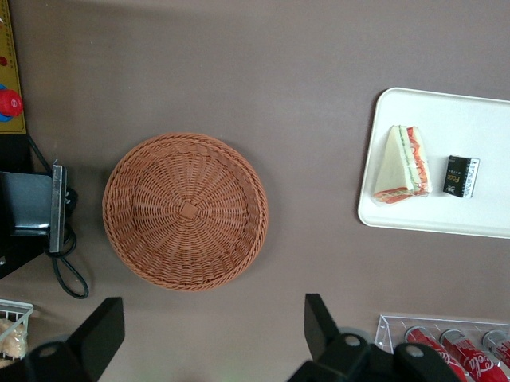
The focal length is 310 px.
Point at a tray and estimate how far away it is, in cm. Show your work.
Position in the image: (446, 218)
Opposite edges: (432, 232), (445, 94)
Span in the image = sqrt((445 - 432)^2 + (232 - 94)^2) = 139 px
True span ≈ 27.1 cm
Distance from the camera = focal length * true span / span in the image = 310 * 27.1 / 139 = 60.4 cm
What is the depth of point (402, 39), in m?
0.547
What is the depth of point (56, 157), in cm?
57.0
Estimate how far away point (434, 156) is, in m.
0.596
